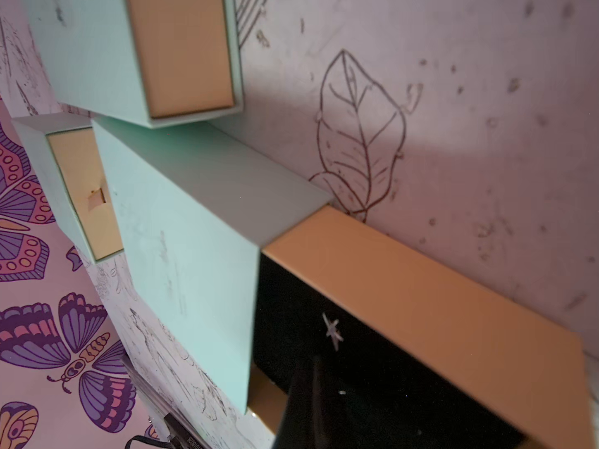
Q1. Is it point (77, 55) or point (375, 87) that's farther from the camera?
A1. point (77, 55)

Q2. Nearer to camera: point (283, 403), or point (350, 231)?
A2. point (350, 231)

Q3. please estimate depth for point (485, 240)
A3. 0.068 m

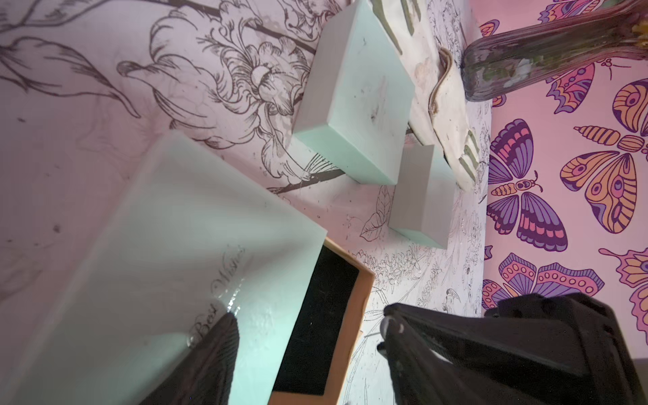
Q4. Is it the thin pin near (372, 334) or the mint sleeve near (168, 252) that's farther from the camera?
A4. the thin pin

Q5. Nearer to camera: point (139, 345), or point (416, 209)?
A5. point (139, 345)

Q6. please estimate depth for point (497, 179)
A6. 0.632 m

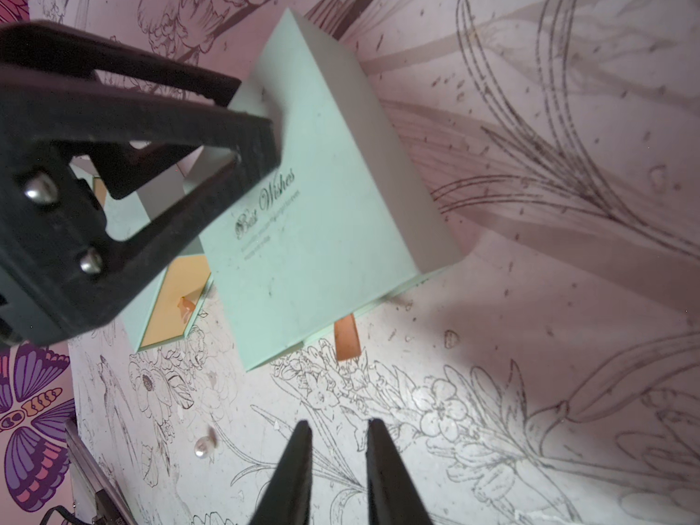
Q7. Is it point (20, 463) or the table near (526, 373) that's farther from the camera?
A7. point (20, 463)

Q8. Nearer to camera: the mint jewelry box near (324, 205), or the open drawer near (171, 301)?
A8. the mint jewelry box

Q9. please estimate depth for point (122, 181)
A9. 0.145 m

